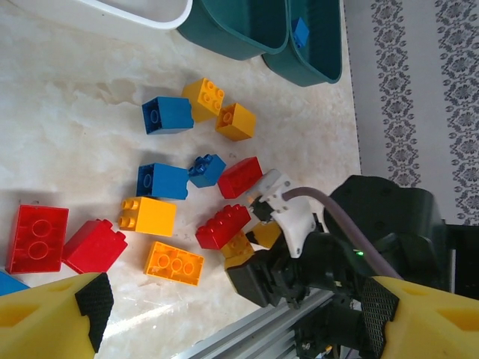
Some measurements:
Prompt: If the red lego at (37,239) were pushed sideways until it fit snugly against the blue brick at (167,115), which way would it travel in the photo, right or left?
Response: right

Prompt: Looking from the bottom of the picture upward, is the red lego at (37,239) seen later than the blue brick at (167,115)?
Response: no

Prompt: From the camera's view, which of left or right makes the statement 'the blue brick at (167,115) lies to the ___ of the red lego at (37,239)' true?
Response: right

